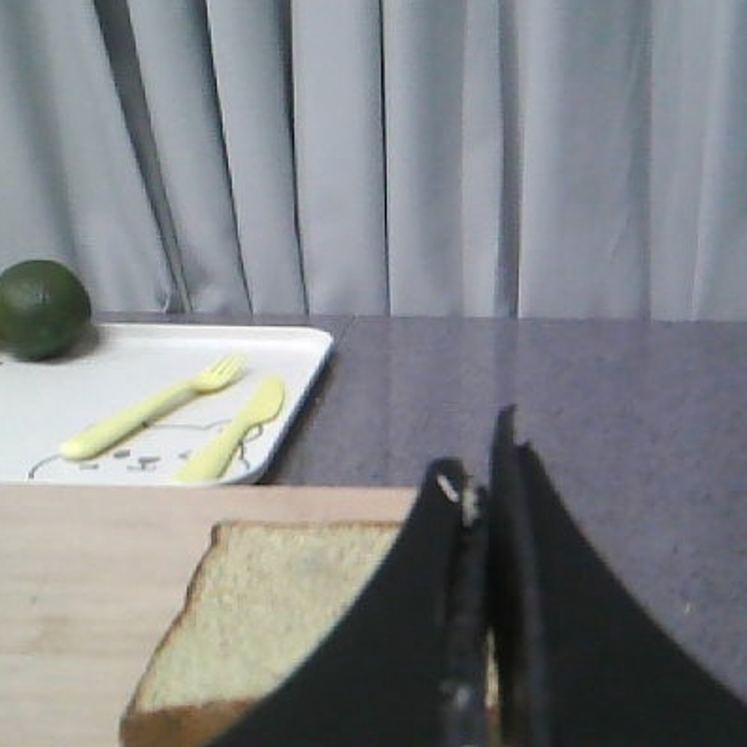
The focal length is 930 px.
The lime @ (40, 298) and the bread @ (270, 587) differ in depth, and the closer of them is the bread.
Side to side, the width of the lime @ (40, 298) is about 70 mm.
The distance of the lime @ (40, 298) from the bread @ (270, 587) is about 375 mm.
